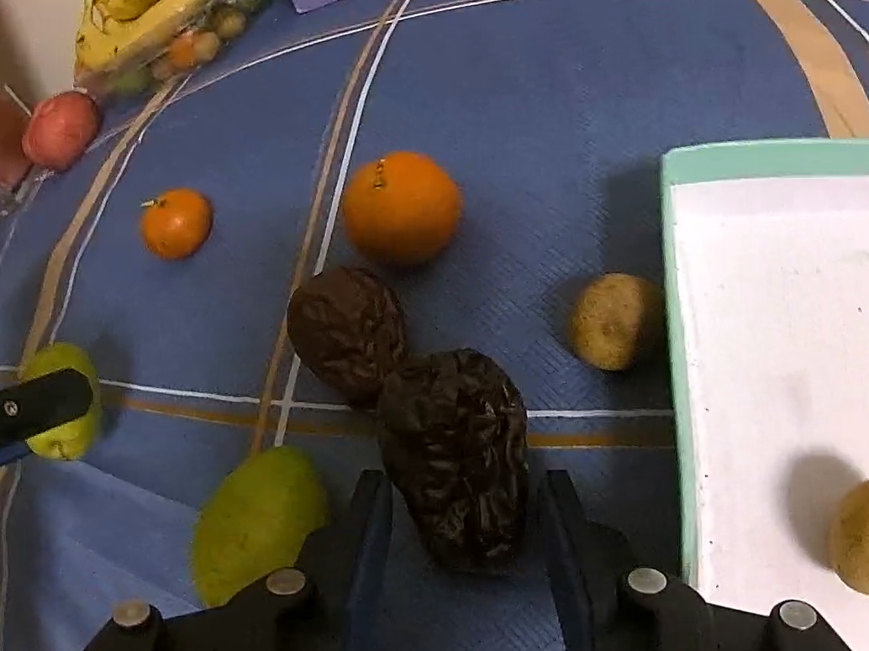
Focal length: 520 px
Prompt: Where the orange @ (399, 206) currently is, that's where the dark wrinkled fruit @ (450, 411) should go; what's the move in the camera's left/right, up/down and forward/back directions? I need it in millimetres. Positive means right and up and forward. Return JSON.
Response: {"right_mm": -16, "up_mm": 57, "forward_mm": 39}

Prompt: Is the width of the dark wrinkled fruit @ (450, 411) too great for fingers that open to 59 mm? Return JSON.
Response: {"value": false}

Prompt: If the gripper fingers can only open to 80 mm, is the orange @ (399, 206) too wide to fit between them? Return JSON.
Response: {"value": false}

